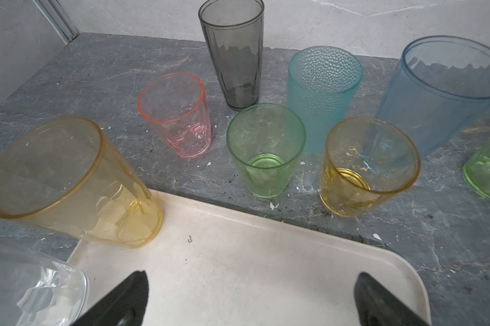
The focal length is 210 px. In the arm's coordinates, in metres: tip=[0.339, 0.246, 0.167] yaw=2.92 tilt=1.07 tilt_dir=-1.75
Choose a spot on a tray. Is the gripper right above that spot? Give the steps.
Tray: pixel (255, 282)
Spot straight below the gripper: (264, 302)
Error right in the image: about -0.009 m
Error up in the image: about 0.016 m
Image right, in the arm's axes = (cos(yaw), sin(yaw)) = (cos(2.92), sin(2.92)) = (-0.976, 0.220)
Image up, in the arm's axes = (-sin(yaw), cos(yaw)) = (-0.220, -0.976)
Move = error right * image right + error up * image up = -0.009 * (-0.976, 0.220) + 0.016 * (-0.220, -0.976) = (0.005, -0.018) m
Goal = tip + move = (0.339, 0.246) + (0.005, -0.018) = (0.344, 0.228) m
Length of the move = sqrt(0.005^2 + (-0.018)^2) = 0.019 m
Lined up (within 0.02 m)? 0.019 < 0.02, so yes
